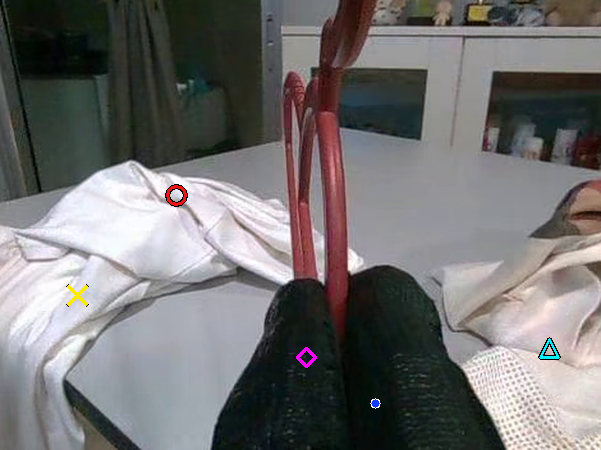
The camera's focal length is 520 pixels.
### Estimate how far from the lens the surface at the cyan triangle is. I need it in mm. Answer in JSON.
{"value_mm": 308}

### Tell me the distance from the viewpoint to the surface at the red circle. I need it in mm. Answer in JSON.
{"value_mm": 408}

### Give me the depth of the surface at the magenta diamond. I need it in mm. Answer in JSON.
{"value_mm": 69}

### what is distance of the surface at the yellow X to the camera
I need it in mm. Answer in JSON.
{"value_mm": 335}

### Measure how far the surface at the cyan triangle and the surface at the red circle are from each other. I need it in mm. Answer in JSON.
{"value_mm": 284}

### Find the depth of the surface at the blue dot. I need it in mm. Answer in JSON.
{"value_mm": 64}

